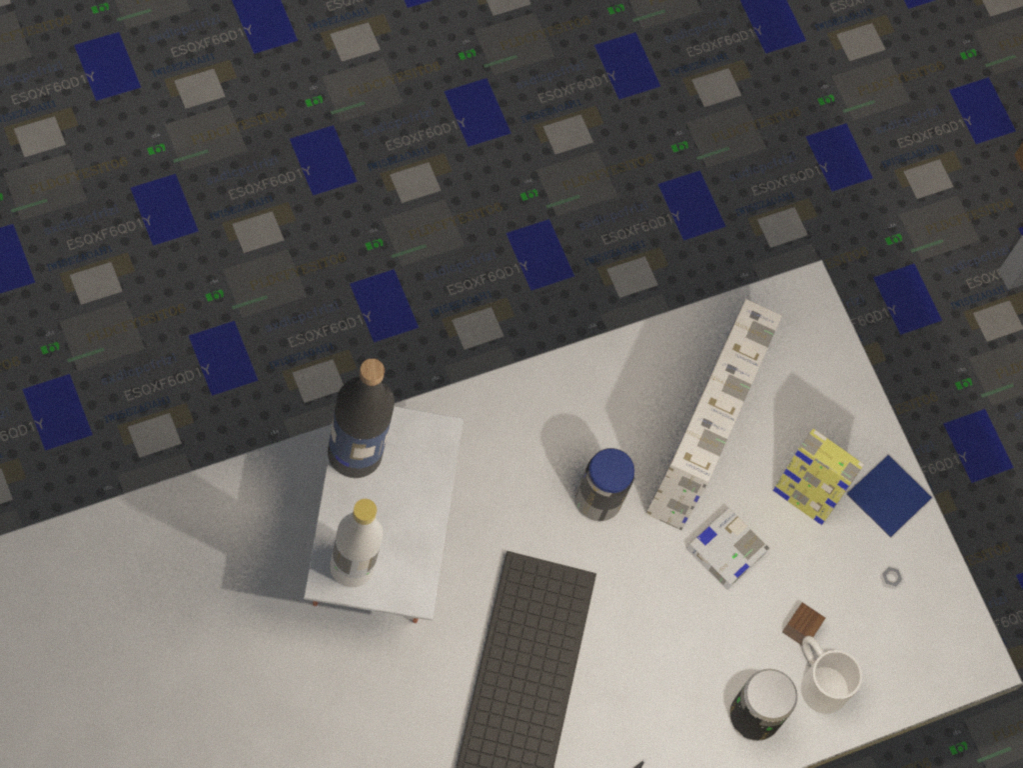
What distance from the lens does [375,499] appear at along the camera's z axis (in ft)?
12.77

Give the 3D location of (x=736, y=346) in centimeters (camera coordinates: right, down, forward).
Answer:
(31.1, -5.2, 394.1)

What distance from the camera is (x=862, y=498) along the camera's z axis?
13.438 feet

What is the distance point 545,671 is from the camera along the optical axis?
3.93m

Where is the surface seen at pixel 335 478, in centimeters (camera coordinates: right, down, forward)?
(-24.0, 12.9, 389.5)

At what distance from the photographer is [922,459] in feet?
16.92

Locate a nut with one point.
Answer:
(894,574)

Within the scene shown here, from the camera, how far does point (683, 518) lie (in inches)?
157.76

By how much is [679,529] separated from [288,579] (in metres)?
0.56

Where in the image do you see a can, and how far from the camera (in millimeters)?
(763,704), 3853 millimeters

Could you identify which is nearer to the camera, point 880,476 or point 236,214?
point 880,476

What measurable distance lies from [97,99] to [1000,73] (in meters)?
1.72

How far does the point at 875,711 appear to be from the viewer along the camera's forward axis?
398.6 cm

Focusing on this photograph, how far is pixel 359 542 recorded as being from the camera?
12.119 feet

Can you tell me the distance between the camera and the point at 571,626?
155.86 inches

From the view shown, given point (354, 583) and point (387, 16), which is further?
point (387, 16)

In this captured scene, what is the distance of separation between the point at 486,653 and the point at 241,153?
157.5 centimetres

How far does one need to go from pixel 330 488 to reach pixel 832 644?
744 mm

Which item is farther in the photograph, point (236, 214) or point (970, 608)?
point (236, 214)
